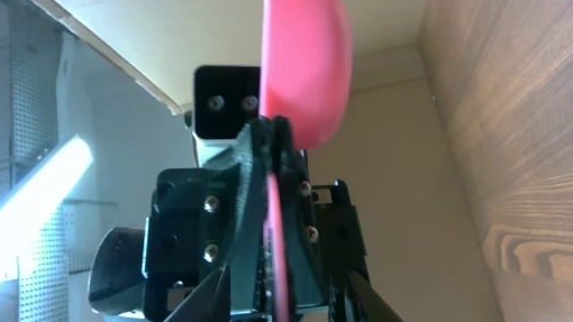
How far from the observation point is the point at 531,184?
58.3cm

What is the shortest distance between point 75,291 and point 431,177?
2.143 metres

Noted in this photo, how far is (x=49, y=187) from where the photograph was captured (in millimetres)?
1829

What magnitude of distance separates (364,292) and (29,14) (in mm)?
2764

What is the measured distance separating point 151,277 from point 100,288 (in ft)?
0.233

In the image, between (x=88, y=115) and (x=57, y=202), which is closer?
(x=57, y=202)

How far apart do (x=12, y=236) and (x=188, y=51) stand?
1.359 m

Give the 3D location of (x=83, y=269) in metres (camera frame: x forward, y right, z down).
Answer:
(2.234, -1.244, 0.669)

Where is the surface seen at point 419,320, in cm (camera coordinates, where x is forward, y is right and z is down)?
(92.1, 33.6, 40.1)

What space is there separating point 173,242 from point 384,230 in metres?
0.877

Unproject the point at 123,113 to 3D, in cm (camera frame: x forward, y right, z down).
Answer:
(263.3, -118.8, -34.4)

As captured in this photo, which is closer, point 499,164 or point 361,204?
point 499,164

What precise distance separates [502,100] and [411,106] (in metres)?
0.403

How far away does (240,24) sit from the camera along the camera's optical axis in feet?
2.737

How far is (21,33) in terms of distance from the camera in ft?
6.839

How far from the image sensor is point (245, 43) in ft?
2.974

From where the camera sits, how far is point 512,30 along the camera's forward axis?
52.9 cm

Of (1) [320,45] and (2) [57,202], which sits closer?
(1) [320,45]

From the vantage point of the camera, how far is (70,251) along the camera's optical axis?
7.128ft

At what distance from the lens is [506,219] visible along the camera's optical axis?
71.9 centimetres

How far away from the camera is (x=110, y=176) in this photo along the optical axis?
2595 millimetres

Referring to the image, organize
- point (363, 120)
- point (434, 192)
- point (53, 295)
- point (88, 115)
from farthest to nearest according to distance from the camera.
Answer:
point (88, 115) → point (53, 295) → point (363, 120) → point (434, 192)

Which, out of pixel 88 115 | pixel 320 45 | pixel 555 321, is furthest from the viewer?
pixel 88 115
